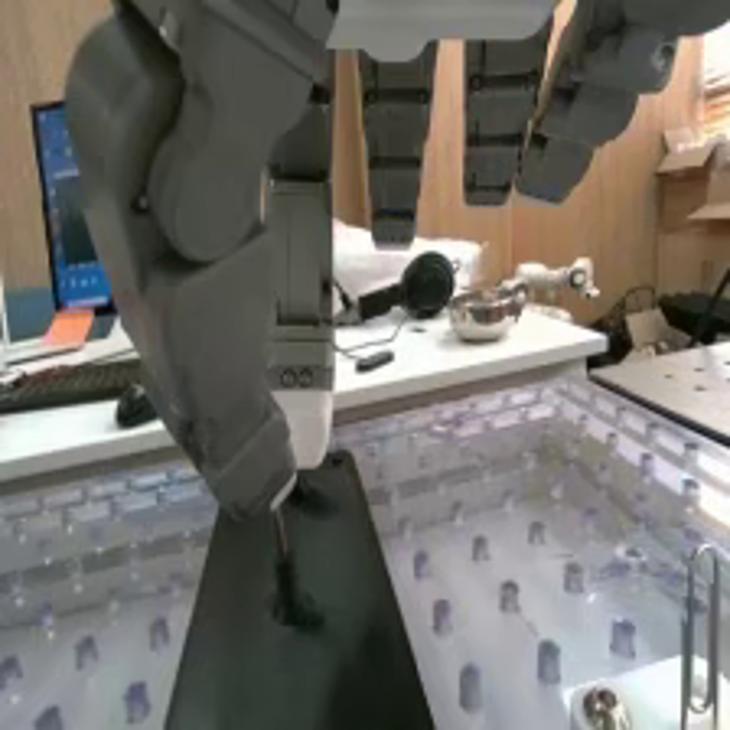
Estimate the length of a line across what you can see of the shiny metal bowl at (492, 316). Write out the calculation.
Physical span ≈ 11.3 cm
Opposite edges: (451, 316), (519, 316)
Span in the image = 519 - 451 = 68 px
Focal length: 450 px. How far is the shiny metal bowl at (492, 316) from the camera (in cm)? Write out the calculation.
Depth = focal length · physical span / span in the image = 450 · 11.3 / 68 = 74.8 cm
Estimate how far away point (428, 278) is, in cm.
89.0
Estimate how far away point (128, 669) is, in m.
0.148
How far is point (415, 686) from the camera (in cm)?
11.7
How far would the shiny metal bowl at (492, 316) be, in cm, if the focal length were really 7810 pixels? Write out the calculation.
Depth = focal length · physical span / span in the image = 7810 · 11.3 / 68 = 1297.8 cm
